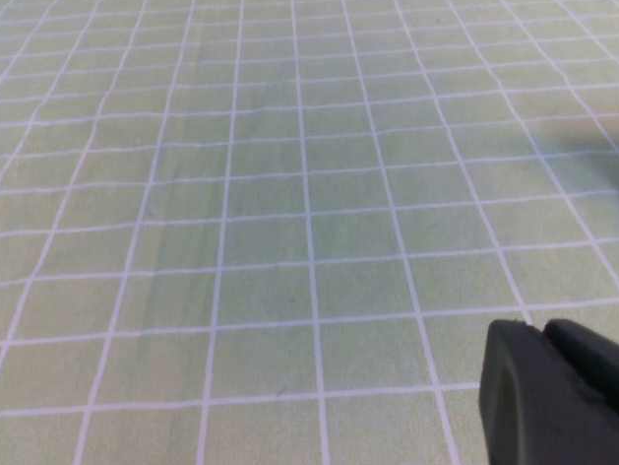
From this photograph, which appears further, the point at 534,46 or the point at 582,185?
the point at 534,46

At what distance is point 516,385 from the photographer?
0.088 meters

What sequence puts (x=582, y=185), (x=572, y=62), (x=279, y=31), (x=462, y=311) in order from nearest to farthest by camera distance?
(x=462, y=311), (x=582, y=185), (x=572, y=62), (x=279, y=31)

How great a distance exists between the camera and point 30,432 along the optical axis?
238 millimetres

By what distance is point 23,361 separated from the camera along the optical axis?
10.48 inches

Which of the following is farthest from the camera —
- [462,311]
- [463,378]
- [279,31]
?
[279,31]

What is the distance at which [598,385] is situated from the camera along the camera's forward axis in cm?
8.7

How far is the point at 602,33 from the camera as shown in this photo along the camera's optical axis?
47.8cm

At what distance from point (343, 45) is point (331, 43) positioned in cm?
1.2

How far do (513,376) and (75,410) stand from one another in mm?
207

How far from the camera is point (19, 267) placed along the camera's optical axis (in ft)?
1.025

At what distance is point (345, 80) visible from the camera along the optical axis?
1.467 ft

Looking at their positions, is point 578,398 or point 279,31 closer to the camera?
point 578,398

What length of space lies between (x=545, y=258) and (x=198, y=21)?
39.0 cm

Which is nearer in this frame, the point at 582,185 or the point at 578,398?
the point at 578,398

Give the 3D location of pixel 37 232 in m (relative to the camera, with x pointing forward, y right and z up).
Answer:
(0.333, -0.152, 0.000)

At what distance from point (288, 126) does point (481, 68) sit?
0.514 feet

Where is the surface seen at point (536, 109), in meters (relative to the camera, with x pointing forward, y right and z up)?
(0.398, 0.150, 0.081)

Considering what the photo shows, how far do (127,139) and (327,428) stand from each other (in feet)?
0.834

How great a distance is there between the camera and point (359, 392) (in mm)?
243

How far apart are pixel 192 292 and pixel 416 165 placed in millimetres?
156

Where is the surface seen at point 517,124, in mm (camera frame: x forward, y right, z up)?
(386, 133, 69)

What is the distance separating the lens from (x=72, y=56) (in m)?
0.503
